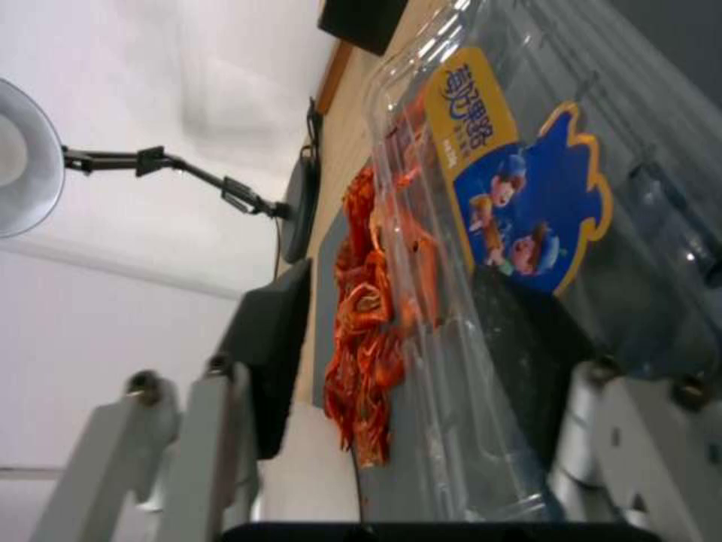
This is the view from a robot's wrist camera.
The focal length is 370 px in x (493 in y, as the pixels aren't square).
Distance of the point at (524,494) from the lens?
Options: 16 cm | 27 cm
16 cm
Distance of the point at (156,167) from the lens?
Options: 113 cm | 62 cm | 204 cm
62 cm
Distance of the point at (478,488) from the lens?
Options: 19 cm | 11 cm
19 cm
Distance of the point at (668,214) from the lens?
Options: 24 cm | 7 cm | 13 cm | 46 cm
13 cm
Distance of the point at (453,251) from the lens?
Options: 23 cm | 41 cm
23 cm
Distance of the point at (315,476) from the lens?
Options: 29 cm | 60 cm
29 cm
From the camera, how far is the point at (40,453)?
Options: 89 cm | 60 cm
89 cm
